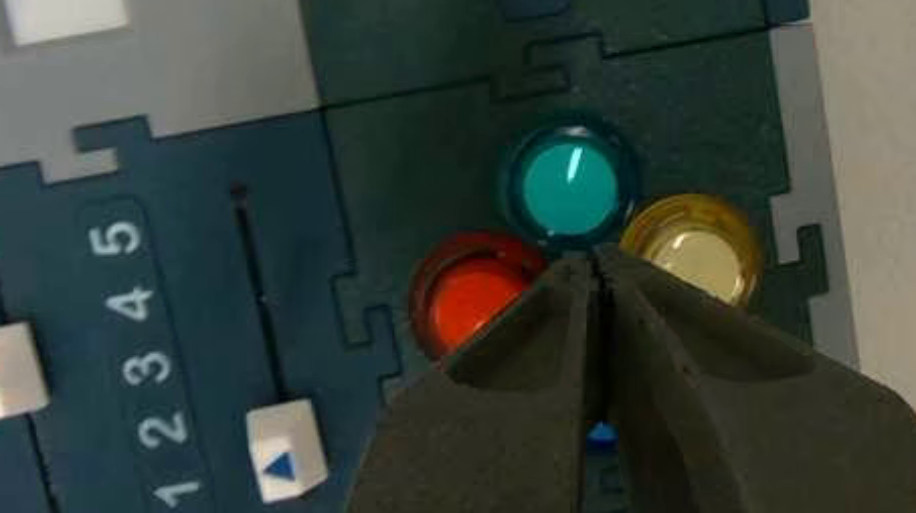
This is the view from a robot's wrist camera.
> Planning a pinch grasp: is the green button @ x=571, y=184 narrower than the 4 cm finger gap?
yes
